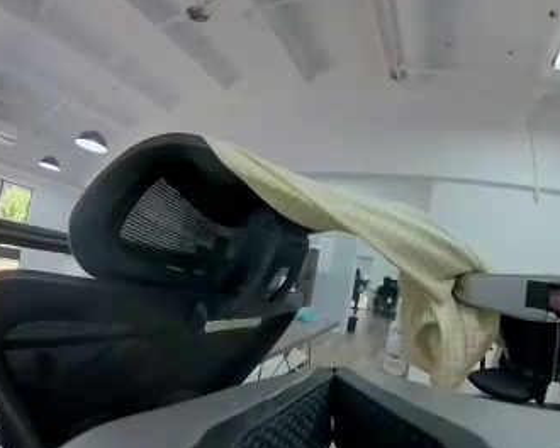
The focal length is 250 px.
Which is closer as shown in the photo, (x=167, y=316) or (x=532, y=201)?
(x=167, y=316)

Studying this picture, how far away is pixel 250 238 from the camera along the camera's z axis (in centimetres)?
29.4

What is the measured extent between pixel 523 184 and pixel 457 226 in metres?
0.78

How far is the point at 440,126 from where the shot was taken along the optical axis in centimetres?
223.4

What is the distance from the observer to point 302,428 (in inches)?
3.08

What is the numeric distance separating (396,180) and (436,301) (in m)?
2.62

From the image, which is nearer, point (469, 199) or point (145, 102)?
point (469, 199)

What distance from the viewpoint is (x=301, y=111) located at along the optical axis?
3150mm

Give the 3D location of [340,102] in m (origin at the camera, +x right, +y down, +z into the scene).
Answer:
(0.684, -1.477, 2.886)

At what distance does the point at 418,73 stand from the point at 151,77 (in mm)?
3854

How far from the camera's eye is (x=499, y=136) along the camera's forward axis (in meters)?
1.91

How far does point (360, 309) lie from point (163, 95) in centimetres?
492.6

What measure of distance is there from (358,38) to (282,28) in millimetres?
830

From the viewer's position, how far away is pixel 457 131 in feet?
7.00

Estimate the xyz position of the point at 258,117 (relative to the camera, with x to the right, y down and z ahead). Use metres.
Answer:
(-0.321, -1.476, 3.497)

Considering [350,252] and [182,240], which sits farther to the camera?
[350,252]

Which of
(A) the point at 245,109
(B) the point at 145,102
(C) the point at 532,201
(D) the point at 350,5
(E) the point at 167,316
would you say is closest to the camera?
(E) the point at 167,316

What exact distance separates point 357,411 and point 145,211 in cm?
24.5

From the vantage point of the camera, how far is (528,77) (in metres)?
1.76

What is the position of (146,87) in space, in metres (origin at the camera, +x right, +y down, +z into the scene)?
(-2.231, -2.221, 3.866)

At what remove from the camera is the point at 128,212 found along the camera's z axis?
23.8 centimetres

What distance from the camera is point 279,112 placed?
3329mm

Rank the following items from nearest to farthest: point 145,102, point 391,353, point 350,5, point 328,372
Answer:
point 328,372 → point 350,5 → point 391,353 → point 145,102
